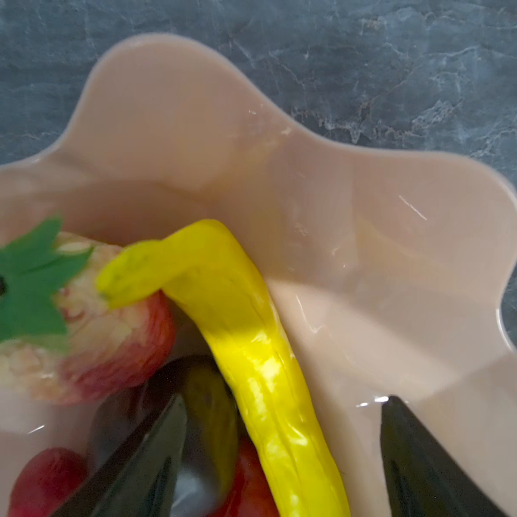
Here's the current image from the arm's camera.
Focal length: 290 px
- From the viewpoint of someone standing in front of the camera but facing away from the lens, on which side, right or left, does the banana at (249, 358) sit relative to the strawberry at (110, 341)?
= right
- From the camera's view, a person staring at the banana at (249, 358) hears 'look at the strawberry at (110, 341)'. Which way do they turn, right or left?
= left
